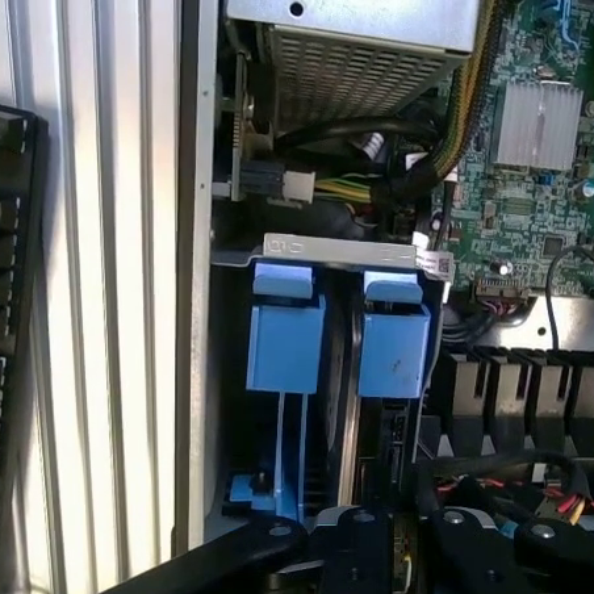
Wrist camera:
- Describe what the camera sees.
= The camera looks down into an open computer case with two blue plastic parts under a metal bracket, a perforated metal box above them, and a green circuit board on the right. Bundled cables run between the parts. A ribbed metal surface lies on the left, and black gripper parts reach in from the bottom.
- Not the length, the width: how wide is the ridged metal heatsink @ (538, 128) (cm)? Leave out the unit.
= 4.7
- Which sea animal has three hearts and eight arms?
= An octopus
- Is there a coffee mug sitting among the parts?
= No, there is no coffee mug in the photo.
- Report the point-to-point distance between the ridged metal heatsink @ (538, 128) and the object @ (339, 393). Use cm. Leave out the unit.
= 19.3
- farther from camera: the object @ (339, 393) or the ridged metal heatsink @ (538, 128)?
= ridged metal heatsink
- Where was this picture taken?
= Inside an open computer case
